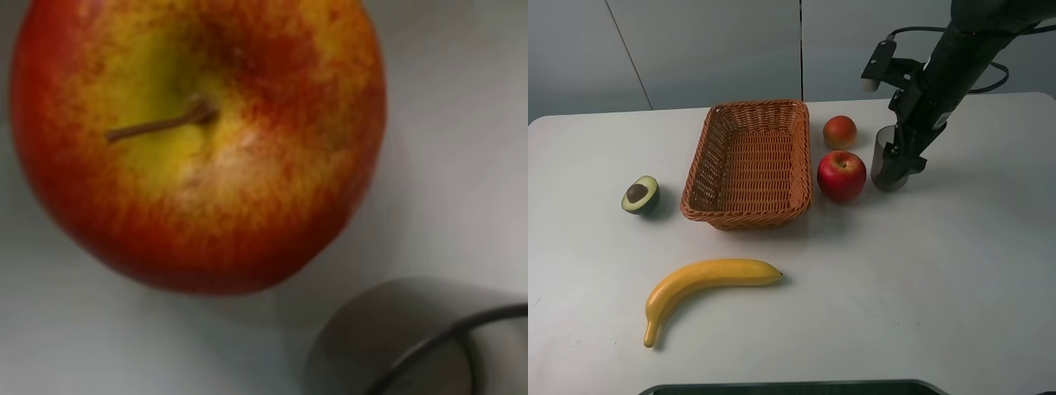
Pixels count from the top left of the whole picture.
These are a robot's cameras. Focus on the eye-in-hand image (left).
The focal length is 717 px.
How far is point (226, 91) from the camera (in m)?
0.14
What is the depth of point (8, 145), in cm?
20.6
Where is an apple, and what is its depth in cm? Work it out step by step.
Position in the image: (198, 135)
Opposite edges: (15, 148), (379, 148)
Apparent size = 379 - 15 = 364 px
Real size ≈ 7.4 cm
Distance = focal length * real size / apparent size = 717 * 7.4 / 364 = 14.6 cm
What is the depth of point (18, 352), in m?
0.21
